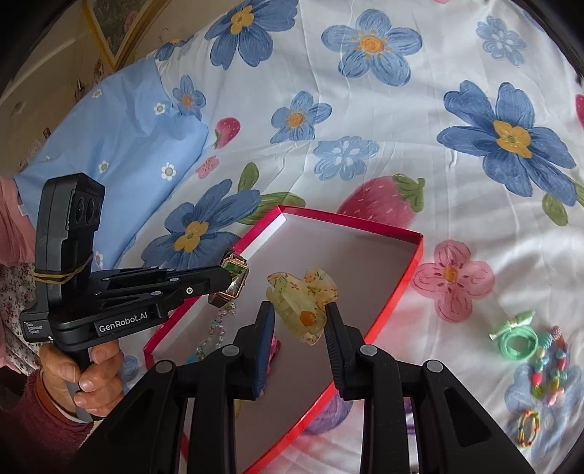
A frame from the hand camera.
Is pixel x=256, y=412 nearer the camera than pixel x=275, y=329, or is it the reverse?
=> Pixel x=256, y=412.
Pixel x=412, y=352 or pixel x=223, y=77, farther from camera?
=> Pixel x=223, y=77.
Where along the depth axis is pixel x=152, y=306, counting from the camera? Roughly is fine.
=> 11 centimetres.
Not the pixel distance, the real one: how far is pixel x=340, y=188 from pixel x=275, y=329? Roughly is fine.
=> 22 centimetres.
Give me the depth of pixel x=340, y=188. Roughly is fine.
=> 32 centimetres.
